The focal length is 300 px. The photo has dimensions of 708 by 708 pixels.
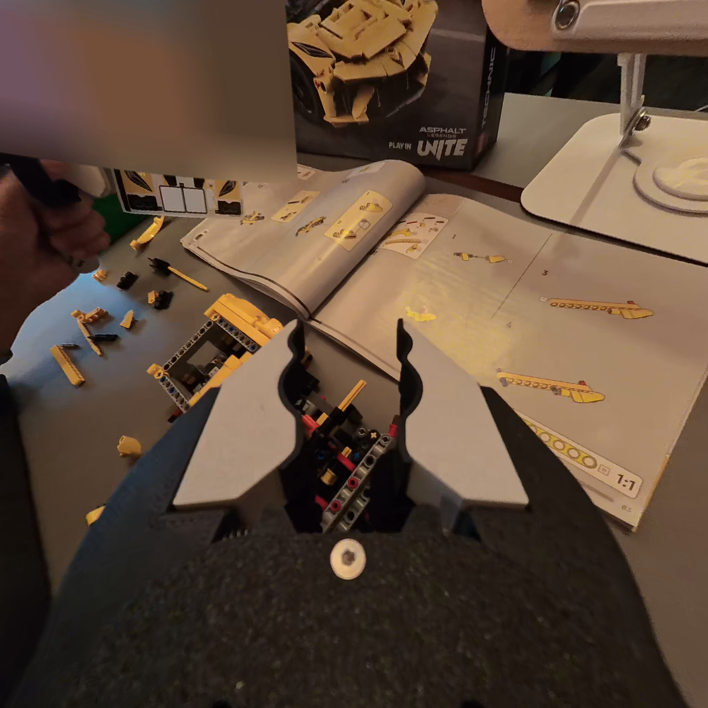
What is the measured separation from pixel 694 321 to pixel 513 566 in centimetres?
25.5

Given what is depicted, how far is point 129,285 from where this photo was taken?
385mm

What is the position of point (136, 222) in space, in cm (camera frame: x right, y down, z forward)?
(-33.5, -20.4, 45.9)

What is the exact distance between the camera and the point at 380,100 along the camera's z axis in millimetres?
317

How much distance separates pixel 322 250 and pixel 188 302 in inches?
7.03

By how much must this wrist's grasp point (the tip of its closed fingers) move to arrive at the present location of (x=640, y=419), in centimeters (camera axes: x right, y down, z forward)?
(17.4, 5.5, 2.7)

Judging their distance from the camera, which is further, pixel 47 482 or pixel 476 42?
pixel 47 482

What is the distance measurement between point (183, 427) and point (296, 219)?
1.040 feet

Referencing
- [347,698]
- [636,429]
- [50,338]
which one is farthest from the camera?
[50,338]

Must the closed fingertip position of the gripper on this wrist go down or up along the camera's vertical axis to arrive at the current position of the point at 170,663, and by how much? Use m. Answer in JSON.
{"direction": "down", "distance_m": 0.056}

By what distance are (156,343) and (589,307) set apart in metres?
0.402

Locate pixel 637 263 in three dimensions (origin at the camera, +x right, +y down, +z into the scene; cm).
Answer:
(21.6, -6.9, 22.6)

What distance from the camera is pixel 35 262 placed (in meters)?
0.289

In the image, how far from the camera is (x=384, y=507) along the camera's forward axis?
178 millimetres

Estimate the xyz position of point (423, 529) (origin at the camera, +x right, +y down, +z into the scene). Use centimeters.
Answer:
(1.3, 3.3, 5.7)

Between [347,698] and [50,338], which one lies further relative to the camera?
[50,338]

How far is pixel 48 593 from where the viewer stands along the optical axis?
214 millimetres

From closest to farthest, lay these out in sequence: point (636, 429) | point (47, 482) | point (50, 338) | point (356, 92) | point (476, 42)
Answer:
point (636, 429)
point (476, 42)
point (47, 482)
point (356, 92)
point (50, 338)

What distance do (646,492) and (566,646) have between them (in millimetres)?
181

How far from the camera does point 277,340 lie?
0.380 ft

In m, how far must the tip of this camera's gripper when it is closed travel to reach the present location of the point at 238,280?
0.239

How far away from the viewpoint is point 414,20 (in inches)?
9.93

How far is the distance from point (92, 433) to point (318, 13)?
0.459 meters

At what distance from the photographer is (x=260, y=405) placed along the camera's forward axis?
0.282 ft

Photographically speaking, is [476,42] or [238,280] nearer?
[476,42]

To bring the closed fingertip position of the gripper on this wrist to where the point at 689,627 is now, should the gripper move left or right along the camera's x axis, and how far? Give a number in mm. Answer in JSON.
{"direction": "right", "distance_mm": 156}

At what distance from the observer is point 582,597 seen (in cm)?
4.8
